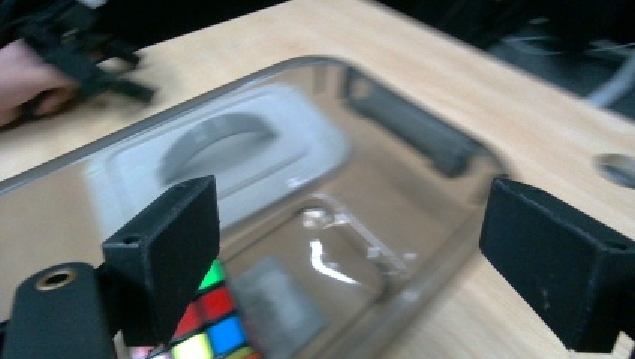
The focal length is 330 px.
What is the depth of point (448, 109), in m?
0.39
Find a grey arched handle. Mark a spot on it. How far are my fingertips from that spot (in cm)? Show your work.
Where the fingertips would meet: pixel (342, 198), depth: about 11.2 cm
Grey arched handle: pixel (223, 126), depth: about 37.2 cm
Ahead = object depth - fingertip depth = 37.2 - 11.2 = 26.0 cm
Right of the fingertips: about -11.5 cm
Down from the fingertips: about -6.7 cm
Distance = sqrt(ahead^2 + right^2 + down^2) = sqrt(26.0^2 + (-11.5)^2 + (-6.7)^2) = 29.2 cm
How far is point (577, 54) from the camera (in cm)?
168.5
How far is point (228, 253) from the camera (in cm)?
26.8
